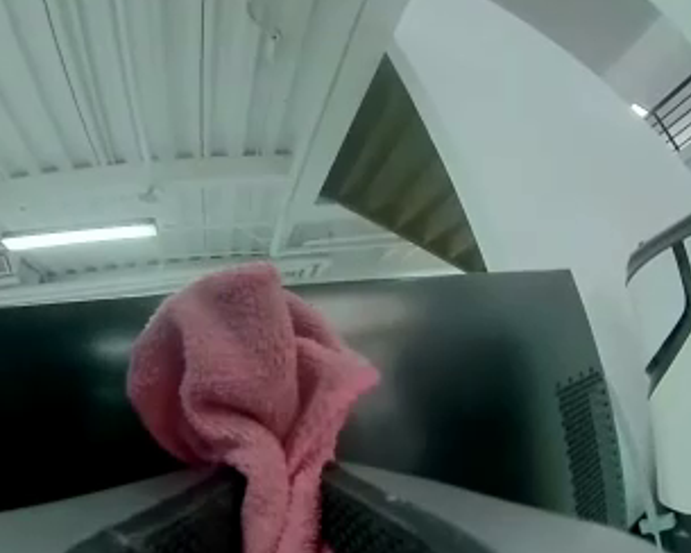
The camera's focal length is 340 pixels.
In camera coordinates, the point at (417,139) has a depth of 2.351 metres.
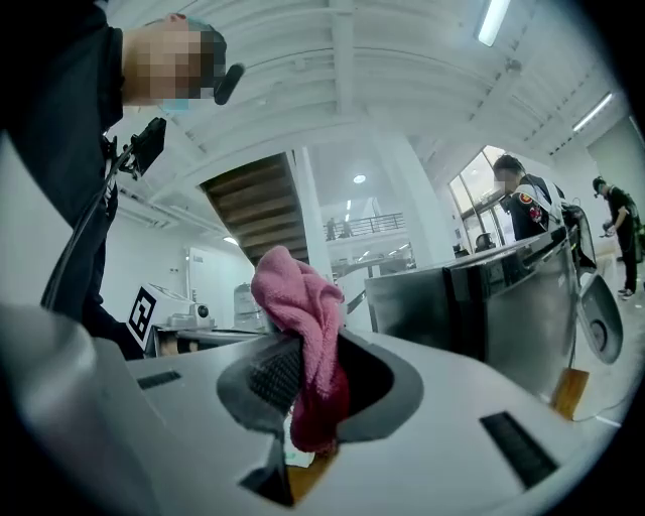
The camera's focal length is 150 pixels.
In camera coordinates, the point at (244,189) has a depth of 2.005 metres.
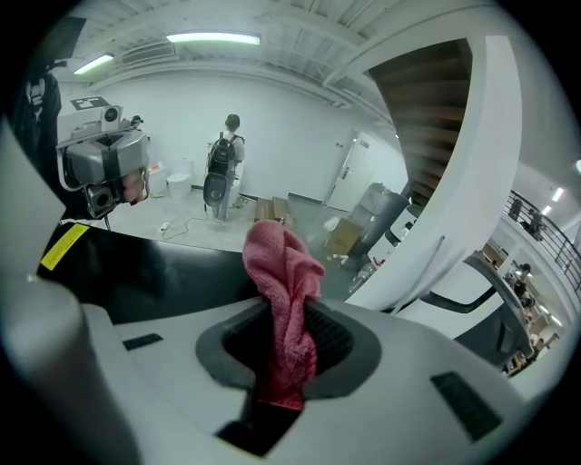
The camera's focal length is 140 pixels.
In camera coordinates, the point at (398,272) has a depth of 0.687 metres.
